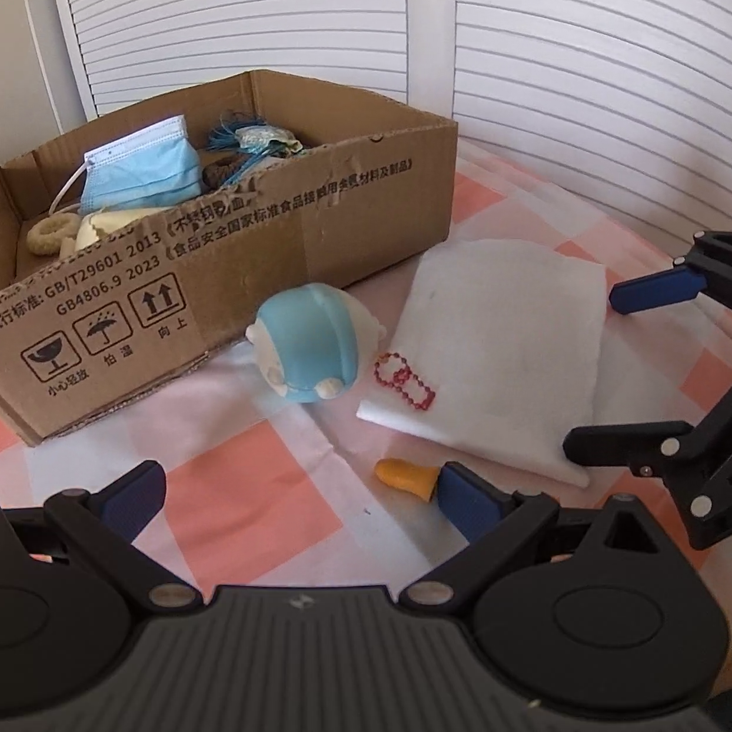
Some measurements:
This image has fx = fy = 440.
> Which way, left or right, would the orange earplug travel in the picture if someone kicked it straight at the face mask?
Left
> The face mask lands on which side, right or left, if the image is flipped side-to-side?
Right
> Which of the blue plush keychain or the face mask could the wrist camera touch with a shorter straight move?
The blue plush keychain
